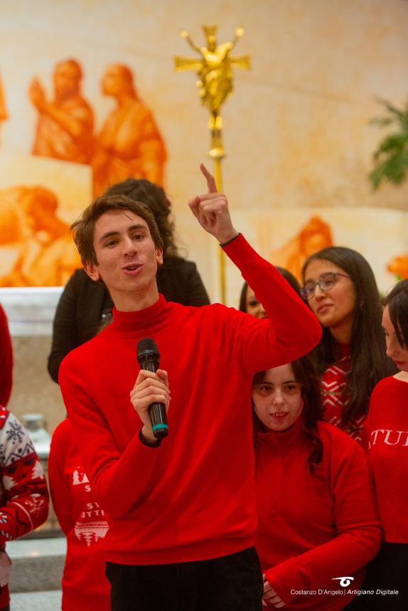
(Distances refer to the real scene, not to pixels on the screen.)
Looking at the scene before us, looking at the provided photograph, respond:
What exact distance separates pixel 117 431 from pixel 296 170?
15.4 m

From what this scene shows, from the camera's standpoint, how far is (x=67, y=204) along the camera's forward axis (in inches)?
669

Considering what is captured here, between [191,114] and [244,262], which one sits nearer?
[244,262]

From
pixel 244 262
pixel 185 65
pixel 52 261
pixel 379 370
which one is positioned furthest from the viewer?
pixel 52 261

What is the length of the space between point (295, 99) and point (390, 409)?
1424 cm

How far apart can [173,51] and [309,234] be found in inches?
104

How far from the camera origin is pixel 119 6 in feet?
59.7

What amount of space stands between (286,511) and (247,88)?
14009 millimetres

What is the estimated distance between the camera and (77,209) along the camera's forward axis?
675 inches

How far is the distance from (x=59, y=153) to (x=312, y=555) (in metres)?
12.4

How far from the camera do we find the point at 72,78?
682 inches

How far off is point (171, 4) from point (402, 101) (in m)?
3.44

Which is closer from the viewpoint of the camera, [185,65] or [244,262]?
[244,262]

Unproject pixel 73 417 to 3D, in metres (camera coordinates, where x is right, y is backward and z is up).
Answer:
(-0.32, -4.05, -0.27)

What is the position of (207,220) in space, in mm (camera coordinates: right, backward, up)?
(9, -3805, 194)

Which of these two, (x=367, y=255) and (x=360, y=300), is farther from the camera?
(x=367, y=255)

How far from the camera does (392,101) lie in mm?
20250

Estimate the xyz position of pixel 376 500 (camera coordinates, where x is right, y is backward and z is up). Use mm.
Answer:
(546, -5285, -618)

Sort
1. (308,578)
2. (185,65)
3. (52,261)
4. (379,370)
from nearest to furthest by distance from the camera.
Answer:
(308,578)
(379,370)
(185,65)
(52,261)

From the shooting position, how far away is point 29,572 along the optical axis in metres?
8.92

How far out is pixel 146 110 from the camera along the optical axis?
58.5ft

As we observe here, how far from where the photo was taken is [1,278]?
16.4 meters

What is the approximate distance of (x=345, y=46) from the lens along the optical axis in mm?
19859
